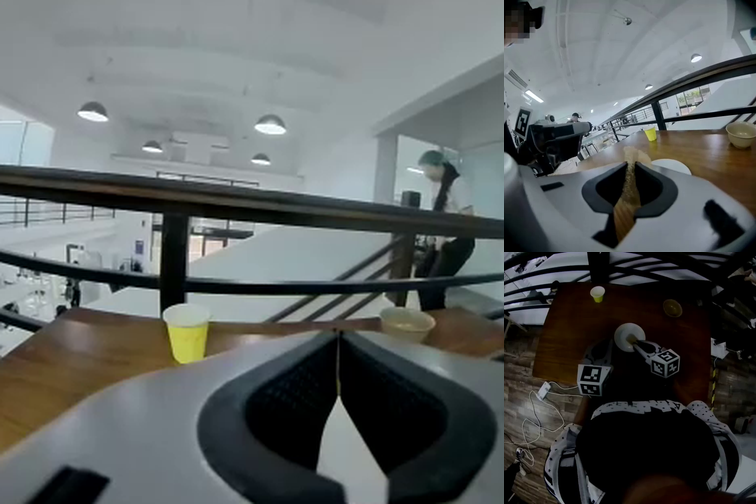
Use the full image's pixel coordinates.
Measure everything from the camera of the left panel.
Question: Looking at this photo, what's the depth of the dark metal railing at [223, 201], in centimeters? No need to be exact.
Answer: 55cm.

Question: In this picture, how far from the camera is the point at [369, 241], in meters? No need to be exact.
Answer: I'd say 2.17m.

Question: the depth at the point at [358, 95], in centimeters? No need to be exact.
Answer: Depth: 286cm.

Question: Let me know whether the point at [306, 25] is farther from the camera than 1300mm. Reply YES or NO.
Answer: YES

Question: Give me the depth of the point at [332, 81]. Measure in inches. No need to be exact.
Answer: 136in.

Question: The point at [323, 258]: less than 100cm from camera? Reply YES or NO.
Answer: NO

